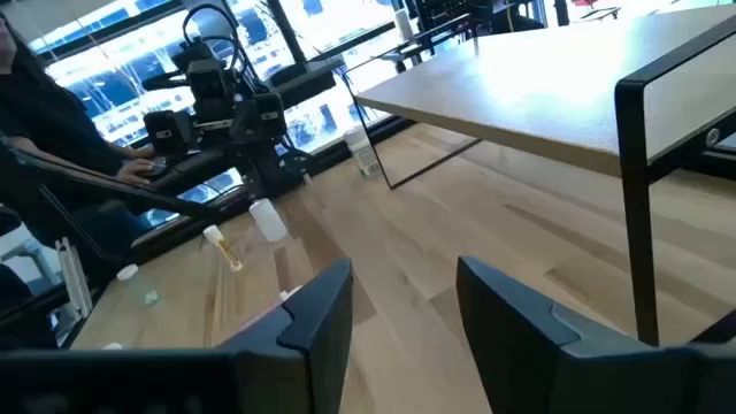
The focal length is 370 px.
Measured from the camera, is the spot at pixel (117, 125) farther than the spot at pixel (253, 163)? Yes or no? yes
the depth at the spot at pixel (79, 215)? Use a full sentence. The spot at pixel (79, 215) is at a depth of 65.5 cm.
The spot at pixel (156, 135) is how far from the camera? Use a full sentence. The distance from the camera to the spot at pixel (156, 135) is 51.4 cm.
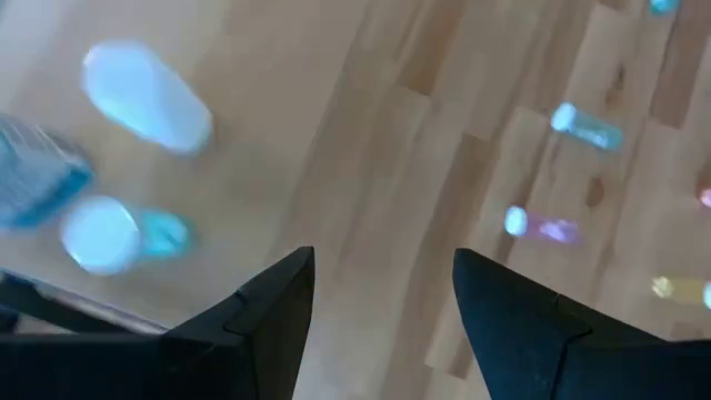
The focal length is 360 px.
the depth at the spot at pixel (408, 237)? Use a full sentence. The spot at pixel (408, 237) is at a depth of 35.6 cm.
The spot at pixel (537, 135) is how far from the camera? Use a full sentence. The distance from the camera to the spot at pixel (537, 135) is 37.4 cm.
